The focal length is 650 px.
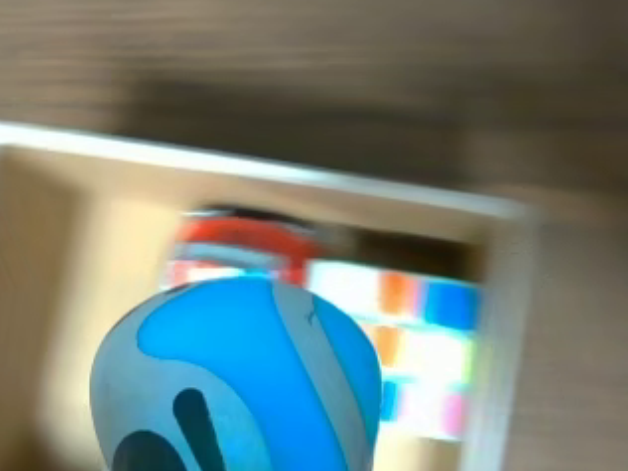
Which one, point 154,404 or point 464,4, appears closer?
point 154,404

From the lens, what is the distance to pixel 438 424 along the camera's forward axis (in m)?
0.23

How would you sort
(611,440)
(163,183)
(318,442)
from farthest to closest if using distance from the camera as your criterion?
(611,440) > (163,183) > (318,442)

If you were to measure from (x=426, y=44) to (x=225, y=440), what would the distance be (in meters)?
0.28

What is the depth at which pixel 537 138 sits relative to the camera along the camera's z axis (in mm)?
302

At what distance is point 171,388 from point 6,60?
31.6 centimetres

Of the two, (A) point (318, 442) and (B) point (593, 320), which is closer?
(A) point (318, 442)

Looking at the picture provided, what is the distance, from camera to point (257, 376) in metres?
0.07

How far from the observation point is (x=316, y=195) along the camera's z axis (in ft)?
0.74

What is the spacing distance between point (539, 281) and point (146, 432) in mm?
253

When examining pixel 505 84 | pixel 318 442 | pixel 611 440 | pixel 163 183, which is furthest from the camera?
pixel 505 84

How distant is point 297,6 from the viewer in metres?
0.32

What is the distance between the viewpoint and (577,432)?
281 millimetres

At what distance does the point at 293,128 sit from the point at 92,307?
12.9 centimetres

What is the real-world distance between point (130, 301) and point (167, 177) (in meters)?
0.09

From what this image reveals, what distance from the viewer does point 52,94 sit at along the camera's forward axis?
320 millimetres

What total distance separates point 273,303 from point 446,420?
173mm

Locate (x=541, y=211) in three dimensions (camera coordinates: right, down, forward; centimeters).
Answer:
(9.8, -1.0, 29.7)

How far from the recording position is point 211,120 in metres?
0.31

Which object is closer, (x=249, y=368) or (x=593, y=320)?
(x=249, y=368)

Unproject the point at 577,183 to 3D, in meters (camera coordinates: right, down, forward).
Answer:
(0.113, -0.022, 0.298)

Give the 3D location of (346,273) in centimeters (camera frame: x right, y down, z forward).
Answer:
(1.1, 1.4, 23.9)

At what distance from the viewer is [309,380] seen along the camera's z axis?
0.07 meters
